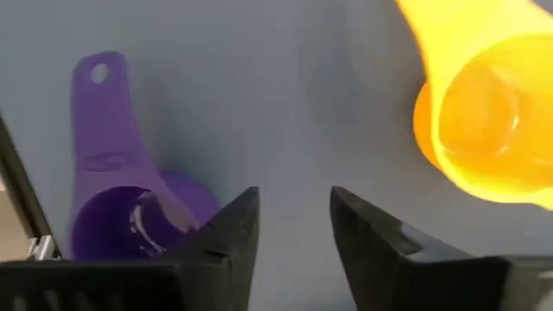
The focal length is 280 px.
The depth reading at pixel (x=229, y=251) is 6.2 centimetres.
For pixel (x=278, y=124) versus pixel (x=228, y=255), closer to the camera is pixel (x=228, y=255).
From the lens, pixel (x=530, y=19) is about 11.3 centimetres away.
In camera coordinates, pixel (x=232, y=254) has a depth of 6.4 centimetres.
